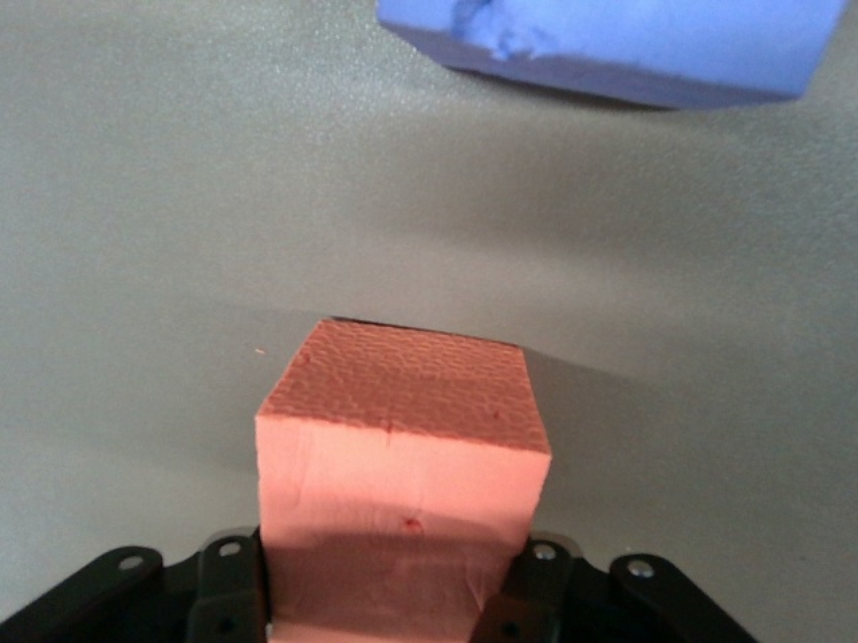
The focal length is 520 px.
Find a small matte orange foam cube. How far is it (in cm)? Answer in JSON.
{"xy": [404, 449], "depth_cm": 10.5}
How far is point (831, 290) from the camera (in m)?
0.131
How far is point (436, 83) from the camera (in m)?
0.130
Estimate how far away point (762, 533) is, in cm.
16.0
